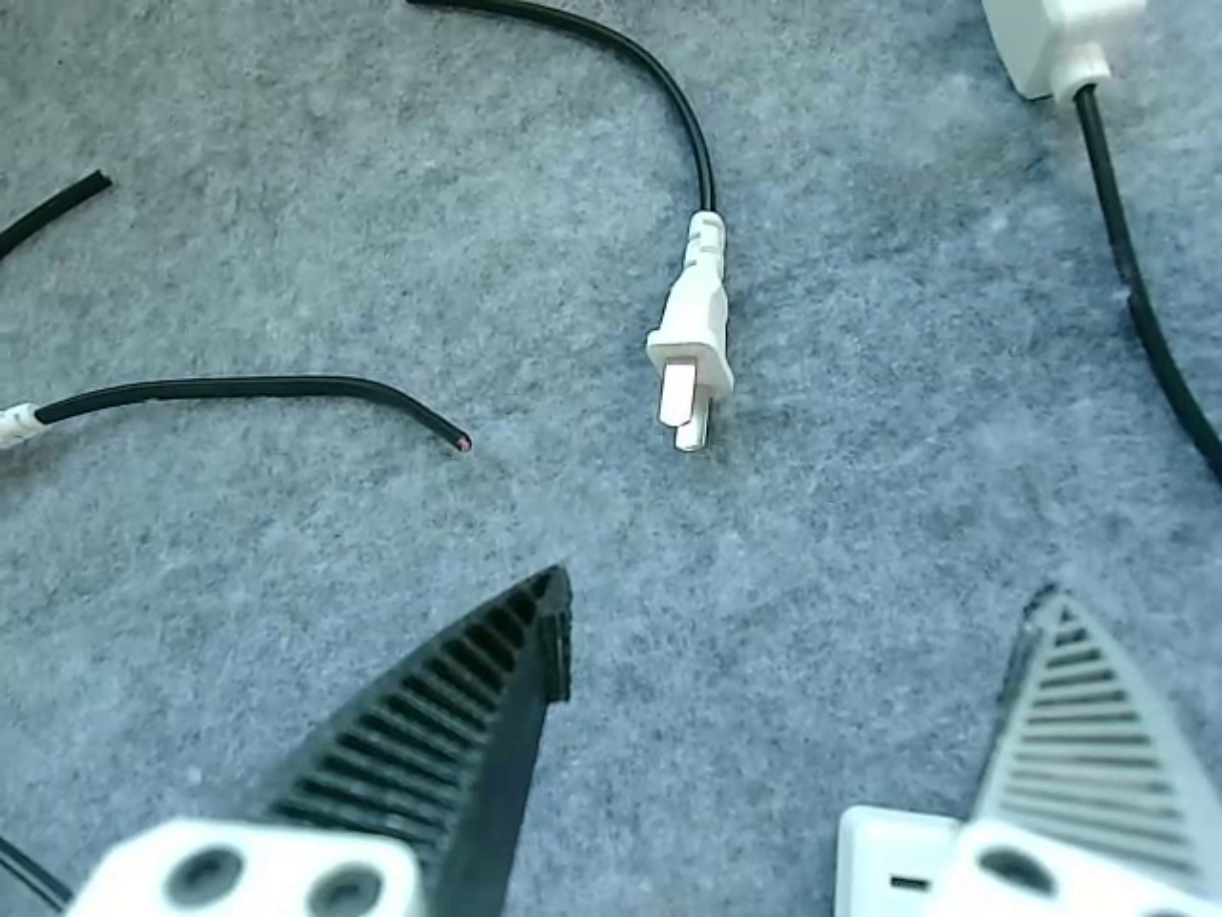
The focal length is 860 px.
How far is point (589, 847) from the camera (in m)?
0.17
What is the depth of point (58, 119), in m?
0.26
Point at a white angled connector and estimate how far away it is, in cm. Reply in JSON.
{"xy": [684, 348], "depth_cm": 17.2}
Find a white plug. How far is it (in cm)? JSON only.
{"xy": [1054, 42], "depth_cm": 17.0}
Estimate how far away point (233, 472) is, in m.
0.21
